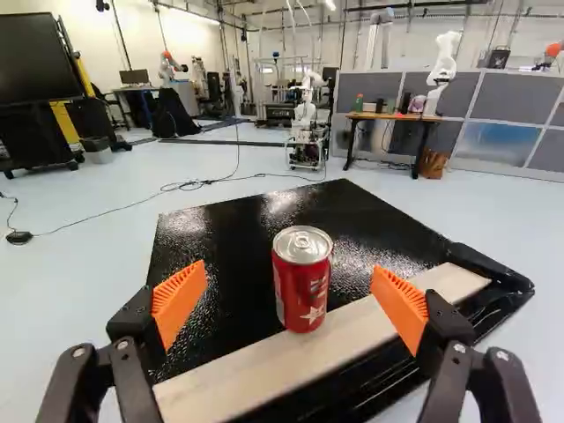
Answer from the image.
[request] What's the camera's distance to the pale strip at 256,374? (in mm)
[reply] 198 mm
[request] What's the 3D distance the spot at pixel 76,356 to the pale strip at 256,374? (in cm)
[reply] 14.9 cm
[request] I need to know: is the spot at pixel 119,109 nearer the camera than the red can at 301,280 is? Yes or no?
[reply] No
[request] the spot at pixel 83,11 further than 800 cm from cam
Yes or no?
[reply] No
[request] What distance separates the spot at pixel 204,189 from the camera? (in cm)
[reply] 245.2 cm
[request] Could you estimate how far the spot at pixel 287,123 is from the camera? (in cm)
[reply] 570.0 cm
